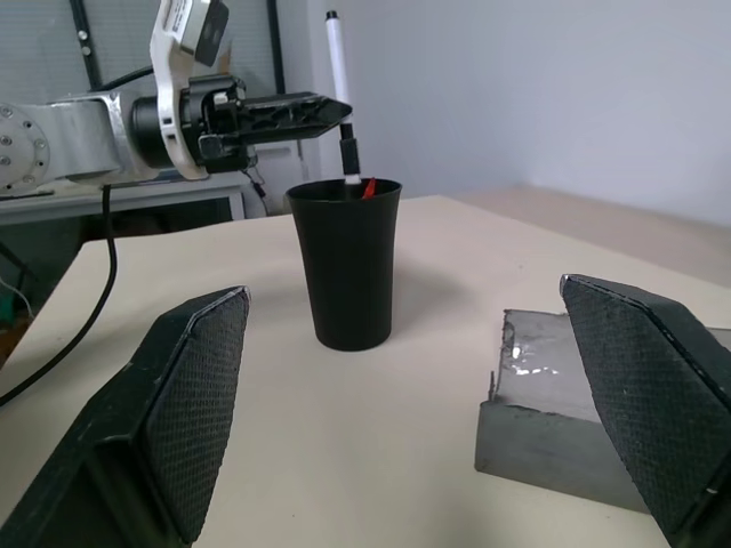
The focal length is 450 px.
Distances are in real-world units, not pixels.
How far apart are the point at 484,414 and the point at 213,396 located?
0.160 meters

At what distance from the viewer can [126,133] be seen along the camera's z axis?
0.307 meters

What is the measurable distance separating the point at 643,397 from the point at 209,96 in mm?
298

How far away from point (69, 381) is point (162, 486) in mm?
327

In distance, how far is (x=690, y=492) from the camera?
63 mm

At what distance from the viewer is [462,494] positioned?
21.3 centimetres

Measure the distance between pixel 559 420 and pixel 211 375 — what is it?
0.566ft

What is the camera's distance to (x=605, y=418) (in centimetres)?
8.5

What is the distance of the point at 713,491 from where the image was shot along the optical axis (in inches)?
2.35

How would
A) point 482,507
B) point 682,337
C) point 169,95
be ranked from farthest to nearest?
point 169,95 → point 482,507 → point 682,337

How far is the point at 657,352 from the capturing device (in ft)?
0.228

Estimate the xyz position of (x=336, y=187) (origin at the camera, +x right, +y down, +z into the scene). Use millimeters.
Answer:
(-20, -65, 345)

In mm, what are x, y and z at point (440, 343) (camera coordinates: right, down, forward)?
(59, 54, 345)

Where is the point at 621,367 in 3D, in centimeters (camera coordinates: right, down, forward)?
(4.6, 1.7, 7.9)

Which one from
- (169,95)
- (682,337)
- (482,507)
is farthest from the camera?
(169,95)

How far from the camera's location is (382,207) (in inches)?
11.48

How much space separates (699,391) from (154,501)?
2.96 inches

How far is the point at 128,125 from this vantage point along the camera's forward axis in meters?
0.310

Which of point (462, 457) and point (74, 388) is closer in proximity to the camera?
point (462, 457)

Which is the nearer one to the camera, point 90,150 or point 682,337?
point 682,337

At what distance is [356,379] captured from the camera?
12.15 inches

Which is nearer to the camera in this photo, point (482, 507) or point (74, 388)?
point (482, 507)

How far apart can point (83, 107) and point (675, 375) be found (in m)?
0.349
